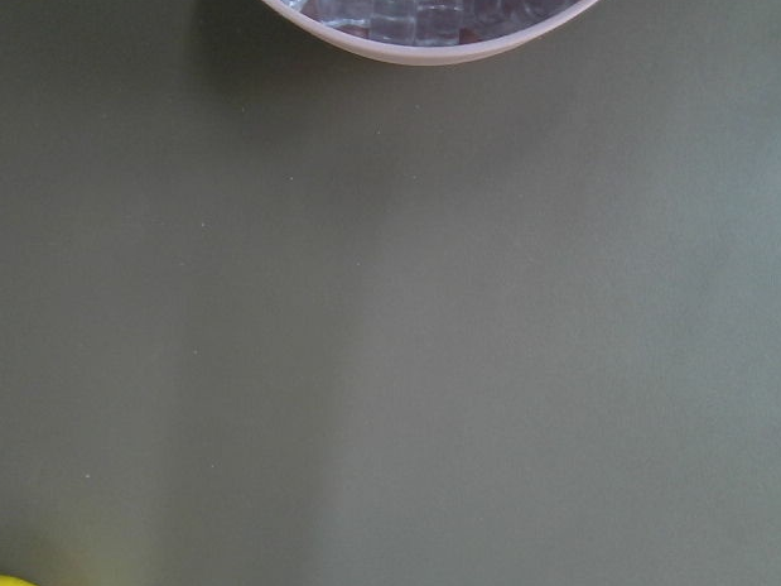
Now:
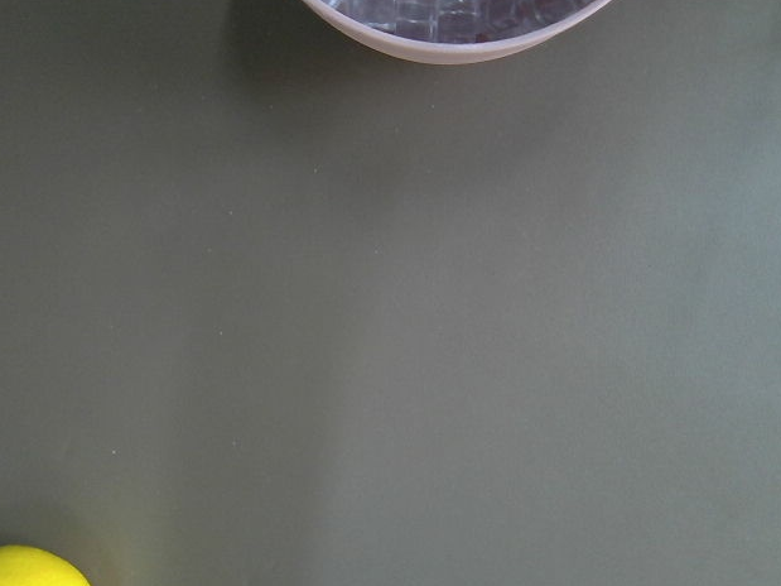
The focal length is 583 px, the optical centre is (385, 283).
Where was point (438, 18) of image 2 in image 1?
[416, 14]
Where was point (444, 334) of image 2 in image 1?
[432, 351]
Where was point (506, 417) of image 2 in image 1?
[498, 438]
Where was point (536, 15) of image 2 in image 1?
[526, 8]
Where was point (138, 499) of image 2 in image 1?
[113, 524]
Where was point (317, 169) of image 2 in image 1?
[294, 177]
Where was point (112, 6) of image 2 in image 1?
[71, 3]
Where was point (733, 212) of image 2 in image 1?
[744, 218]
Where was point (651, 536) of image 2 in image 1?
[653, 562]
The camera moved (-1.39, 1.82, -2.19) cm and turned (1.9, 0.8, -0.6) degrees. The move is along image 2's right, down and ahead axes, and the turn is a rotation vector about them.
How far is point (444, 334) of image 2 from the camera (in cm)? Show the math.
In image 1: (432, 351)
Lens distortion: small
Without the rotation = (432, 351) rotated by (-1.9, -0.8, 0.6) degrees = (423, 371)
Disparity in y = 371 − 334 = 37 px
Pixels from centre = 371 − 283 = 88 px
Depth = (focal length × move down − pixels from centre × move ahead) / disparity = (583 × 1.82 − 88 × (-2.19)) / 37 = (1061.06 − (-192.72)) / 37 = 1253.78 / 37 = 33.9 cm
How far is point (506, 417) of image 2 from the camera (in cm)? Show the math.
In image 1: (498, 438)
Lens distortion: small
Without the rotation = (498, 438) rotated by (-1.9, -0.8, 0.6) degrees = (489, 460)
Disparity in y = 460 − 417 = 43 px
Pixels from centre = 460 − 283 = 177 px
Depth = (focal length × move down − pixels from centre × move ahead) / disparity = (583 × 1.82 − 177 × (-2.19)) / 43 = (1061.06 − (-387.63)) / 43 = 1448.69 / 43 = 33.7 cm
